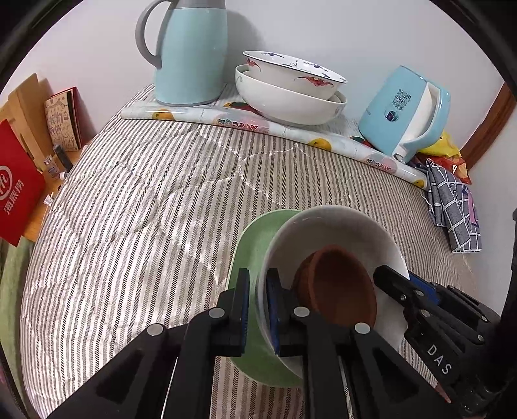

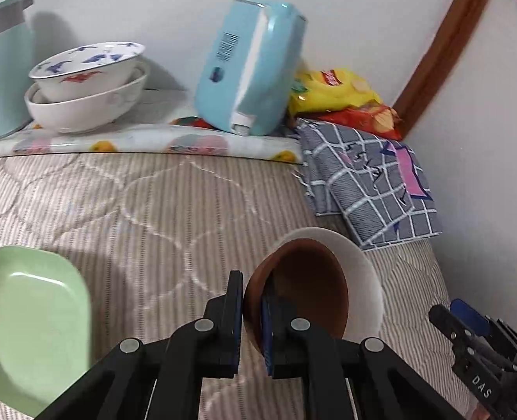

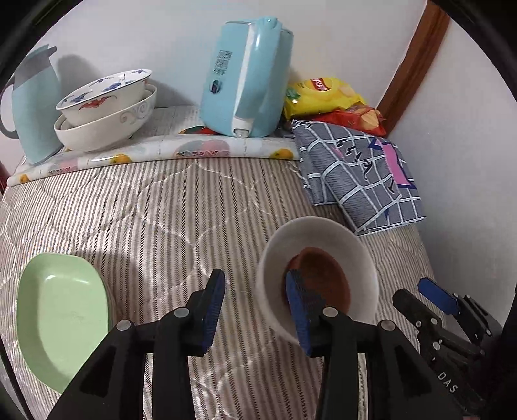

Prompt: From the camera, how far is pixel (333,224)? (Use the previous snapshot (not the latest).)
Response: 31.2 centimeters

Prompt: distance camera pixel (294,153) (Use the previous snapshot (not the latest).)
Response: 33.4 centimeters

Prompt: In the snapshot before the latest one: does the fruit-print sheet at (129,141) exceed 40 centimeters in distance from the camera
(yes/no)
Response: no

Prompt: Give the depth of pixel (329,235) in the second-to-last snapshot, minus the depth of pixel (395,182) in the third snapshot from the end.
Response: -8.6 centimeters

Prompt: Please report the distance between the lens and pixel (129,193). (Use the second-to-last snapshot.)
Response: 24.2 centimeters

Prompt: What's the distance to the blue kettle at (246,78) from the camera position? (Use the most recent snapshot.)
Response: 18.1 centimeters

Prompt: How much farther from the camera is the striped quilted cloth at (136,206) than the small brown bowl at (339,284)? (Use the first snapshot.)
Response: 6.2 centimeters

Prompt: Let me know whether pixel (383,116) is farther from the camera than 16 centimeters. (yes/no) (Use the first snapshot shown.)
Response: yes

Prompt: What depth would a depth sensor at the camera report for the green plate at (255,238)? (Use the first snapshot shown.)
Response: 16.1 centimeters

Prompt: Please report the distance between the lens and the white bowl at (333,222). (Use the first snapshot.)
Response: 13.1 centimeters

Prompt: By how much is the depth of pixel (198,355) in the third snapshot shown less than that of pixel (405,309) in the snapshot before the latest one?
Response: 19.9 centimeters

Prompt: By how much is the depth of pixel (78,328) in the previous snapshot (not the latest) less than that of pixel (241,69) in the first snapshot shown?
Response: 12.2 centimeters

